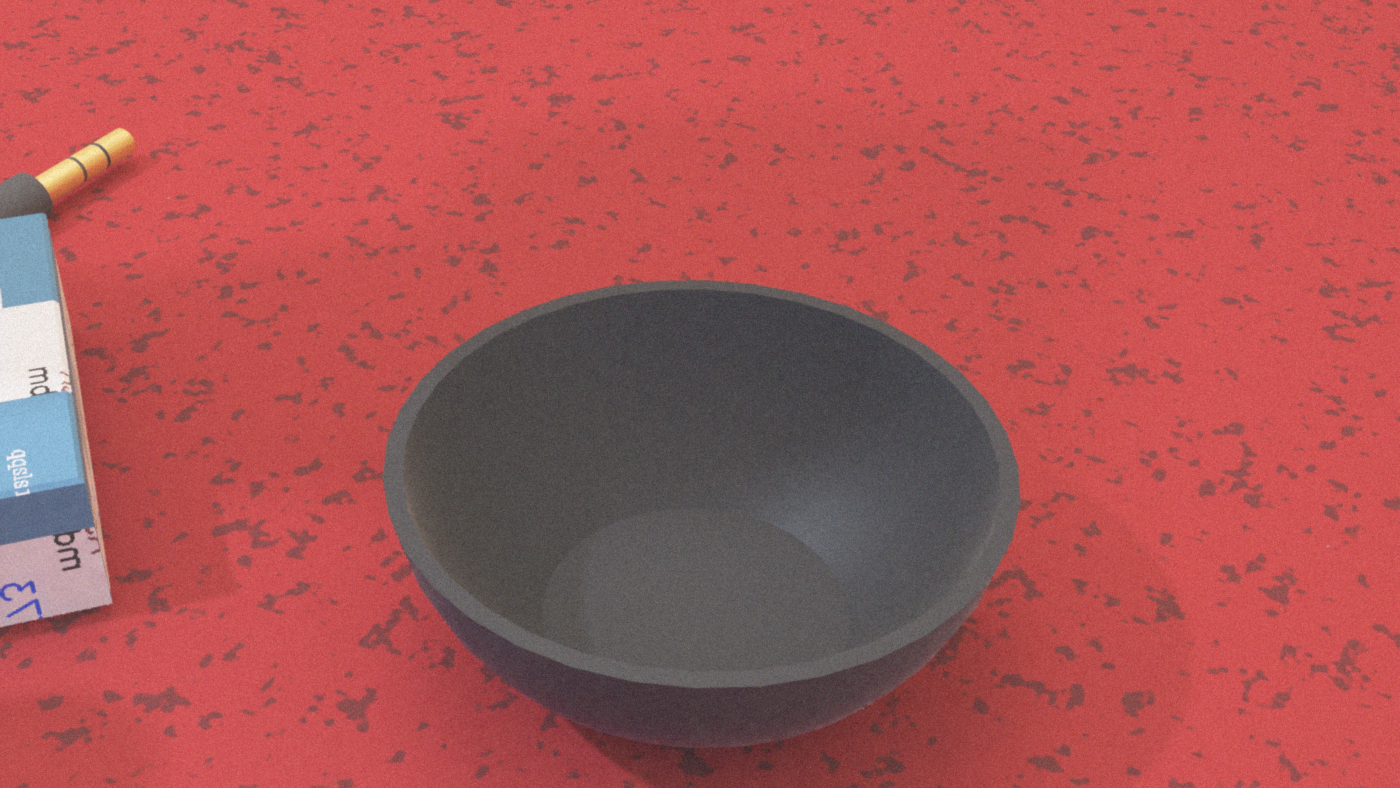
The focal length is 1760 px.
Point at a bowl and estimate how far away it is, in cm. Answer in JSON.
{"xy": [700, 507], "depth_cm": 31.6}
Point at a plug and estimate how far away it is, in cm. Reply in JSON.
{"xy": [62, 176], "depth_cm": 39.2}
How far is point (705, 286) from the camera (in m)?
0.313
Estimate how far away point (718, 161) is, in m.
0.424
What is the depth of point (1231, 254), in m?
0.398
